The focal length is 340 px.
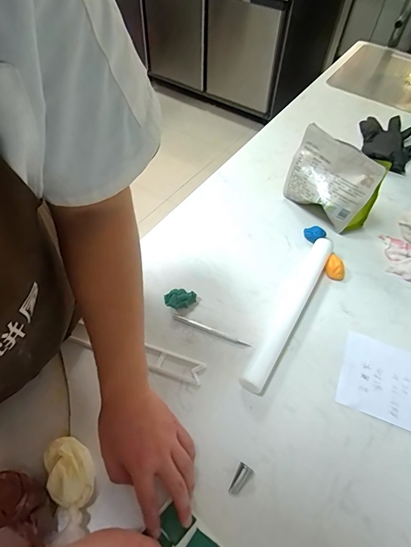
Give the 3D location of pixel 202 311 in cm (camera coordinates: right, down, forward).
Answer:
(-0.6, 6.7, 59.0)

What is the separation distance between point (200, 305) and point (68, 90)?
435 millimetres

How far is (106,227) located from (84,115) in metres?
0.120

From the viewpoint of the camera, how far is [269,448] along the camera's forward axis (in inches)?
18.24

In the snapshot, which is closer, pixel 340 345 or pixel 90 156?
pixel 90 156

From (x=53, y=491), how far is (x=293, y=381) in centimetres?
35.1

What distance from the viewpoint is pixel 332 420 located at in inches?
19.14

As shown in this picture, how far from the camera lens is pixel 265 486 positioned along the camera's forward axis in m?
0.437

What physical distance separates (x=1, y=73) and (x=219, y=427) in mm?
458

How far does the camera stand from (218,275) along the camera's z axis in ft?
2.087

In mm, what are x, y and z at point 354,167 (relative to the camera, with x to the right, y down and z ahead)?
(275, -197, 625)

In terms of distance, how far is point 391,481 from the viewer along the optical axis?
44.8 centimetres

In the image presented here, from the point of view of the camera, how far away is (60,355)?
0.525m

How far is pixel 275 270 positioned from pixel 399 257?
0.817 ft

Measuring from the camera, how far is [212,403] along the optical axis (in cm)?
49.5

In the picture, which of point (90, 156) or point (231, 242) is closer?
point (90, 156)

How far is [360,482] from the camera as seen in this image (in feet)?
1.462

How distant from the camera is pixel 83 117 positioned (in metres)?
0.224

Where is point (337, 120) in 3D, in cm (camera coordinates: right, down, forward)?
(39.2, -45.5, 100.3)

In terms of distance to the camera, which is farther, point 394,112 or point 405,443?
point 394,112

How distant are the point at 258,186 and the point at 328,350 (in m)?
0.427

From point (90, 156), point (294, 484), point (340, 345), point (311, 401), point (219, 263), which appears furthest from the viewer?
point (219, 263)

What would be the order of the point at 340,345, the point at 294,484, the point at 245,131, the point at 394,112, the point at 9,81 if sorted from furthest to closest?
the point at 245,131 > the point at 394,112 > the point at 340,345 > the point at 294,484 > the point at 9,81
